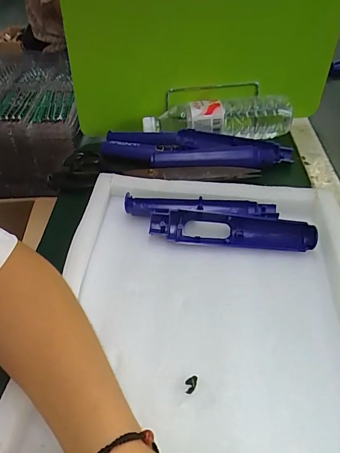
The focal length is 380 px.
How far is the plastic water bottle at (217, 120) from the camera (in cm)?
58.7
